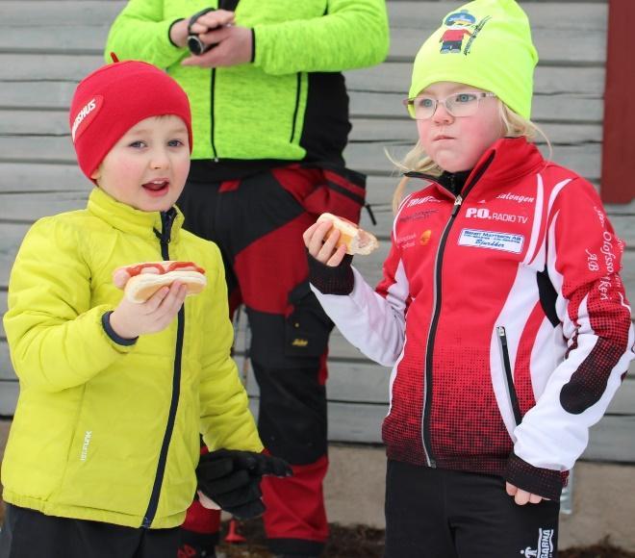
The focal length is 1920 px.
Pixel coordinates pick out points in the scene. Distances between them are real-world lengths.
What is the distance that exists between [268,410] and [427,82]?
195cm

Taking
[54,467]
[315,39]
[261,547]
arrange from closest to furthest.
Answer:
[54,467] → [315,39] → [261,547]

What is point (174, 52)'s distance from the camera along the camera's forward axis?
244 inches

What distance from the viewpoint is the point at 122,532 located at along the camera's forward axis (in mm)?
4381

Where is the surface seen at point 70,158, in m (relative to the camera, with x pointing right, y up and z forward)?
(-1.19, 0.58, 9.28)

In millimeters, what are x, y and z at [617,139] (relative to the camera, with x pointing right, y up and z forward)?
(1308, 611, 8394)

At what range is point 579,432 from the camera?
166 inches

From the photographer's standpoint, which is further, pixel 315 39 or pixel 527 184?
pixel 315 39

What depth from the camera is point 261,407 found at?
6465 millimetres

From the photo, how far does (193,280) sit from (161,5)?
289cm

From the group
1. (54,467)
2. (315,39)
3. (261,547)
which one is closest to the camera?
(54,467)

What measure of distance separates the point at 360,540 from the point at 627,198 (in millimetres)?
1959

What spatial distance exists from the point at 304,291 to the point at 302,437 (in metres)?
0.49

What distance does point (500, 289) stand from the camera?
4469 millimetres

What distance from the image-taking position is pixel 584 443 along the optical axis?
425 centimetres

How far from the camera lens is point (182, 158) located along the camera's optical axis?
4543mm

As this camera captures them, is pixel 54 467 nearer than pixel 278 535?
Yes

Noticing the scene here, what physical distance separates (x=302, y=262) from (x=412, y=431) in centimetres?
180

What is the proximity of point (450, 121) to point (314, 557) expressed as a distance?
2.15 metres

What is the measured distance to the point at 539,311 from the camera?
14.5 ft

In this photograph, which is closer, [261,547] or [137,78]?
[137,78]

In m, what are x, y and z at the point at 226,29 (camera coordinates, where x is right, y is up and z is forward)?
(-0.28, 0.77, 5.95)

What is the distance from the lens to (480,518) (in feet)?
14.5
